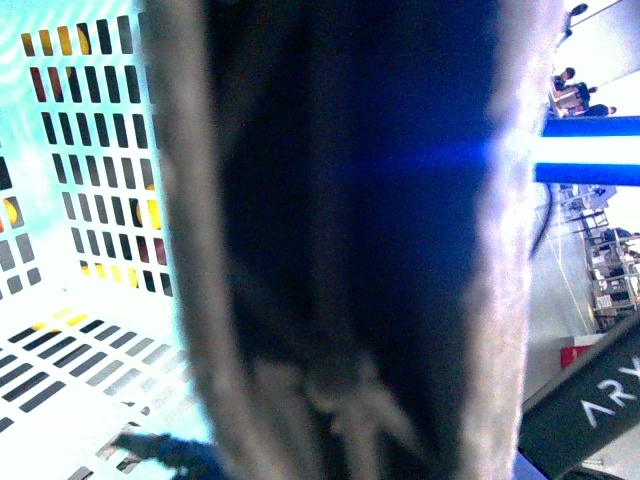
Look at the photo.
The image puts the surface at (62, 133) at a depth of 27.8 cm.
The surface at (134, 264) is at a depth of 29.3 cm.
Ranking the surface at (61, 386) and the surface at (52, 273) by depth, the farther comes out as the surface at (52, 273).
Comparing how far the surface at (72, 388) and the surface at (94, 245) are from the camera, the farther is the surface at (94, 245).
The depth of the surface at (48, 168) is 28.6 cm.
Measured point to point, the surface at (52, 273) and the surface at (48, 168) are 7.9 cm apart.
